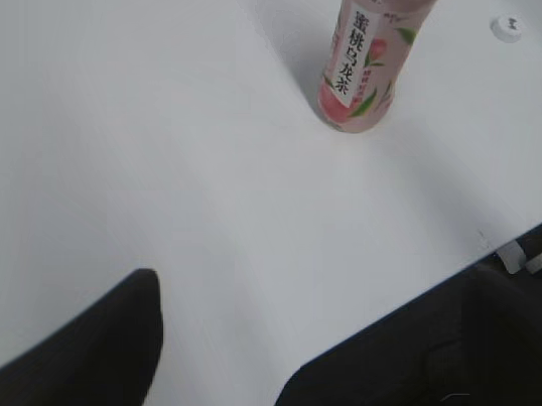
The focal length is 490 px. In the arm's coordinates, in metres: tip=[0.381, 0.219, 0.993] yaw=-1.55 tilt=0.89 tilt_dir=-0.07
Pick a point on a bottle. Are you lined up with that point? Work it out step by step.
Bottle: pixel (375, 42)
Going straight down, the gripper lands at: (261, 389)
Gap right in the image ~ 0.059 m
Gap up in the image ~ 0.199 m
Image right, in the arm's axes = (cos(yaw), sin(yaw)) = (cos(-1.55), sin(-1.55)) = (0.021, -1.000)
Image up, in the arm's axes = (-sin(yaw), cos(yaw)) = (1.000, 0.021)
Move = gap right * image right + gap up * image up = 0.059 * (0.021, -1.000) + 0.199 * (1.000, 0.021) = (0.200, -0.055) m
New position = tip + move = (0.381, 0.219) + (0.200, -0.055) = (0.581, 0.164) m
Length of the move = sqrt(0.200**2 + (-0.055)**2) = 0.207 m
Lined up (within 0.02 m)? 0.207 >= 0.02, so no
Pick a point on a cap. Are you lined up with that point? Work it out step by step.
Cap: pixel (505, 26)
Going straight down, the gripper lands at: (261, 389)
Gap right in the image ~ 0.220 m
Gap up in the image ~ 0.323 m
Image right, in the arm's axes = (cos(yaw), sin(yaw)) = (cos(-1.55), sin(-1.55)) = (0.021, -1.000)
Image up, in the arm's axes = (-sin(yaw), cos(yaw)) = (1.000, 0.021)
Move = gap right * image right + gap up * image up = 0.220 * (0.021, -1.000) + 0.323 * (1.000, 0.021) = (0.328, -0.213) m
New position = tip + move = (0.381, 0.219) + (0.328, -0.213) = (0.709, 0.006) m
Length of the move = sqrt(0.328**2 + (-0.213)**2) = 0.391 m
Lined up (within 0.02 m)? 0.391 >= 0.02, so no
